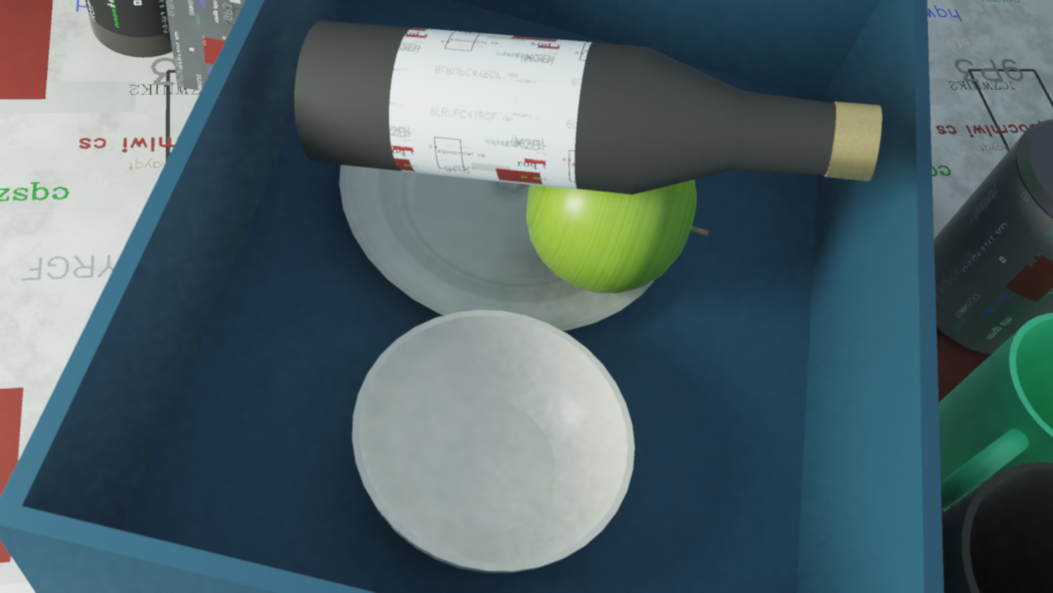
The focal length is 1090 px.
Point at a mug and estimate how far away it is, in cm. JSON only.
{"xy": [999, 413], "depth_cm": 47.6}
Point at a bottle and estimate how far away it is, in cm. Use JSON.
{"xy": [555, 113], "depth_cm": 42.4}
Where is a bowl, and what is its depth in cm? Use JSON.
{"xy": [493, 441], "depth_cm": 49.1}
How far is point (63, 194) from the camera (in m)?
0.529
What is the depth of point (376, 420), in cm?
46.9
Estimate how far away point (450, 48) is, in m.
0.436
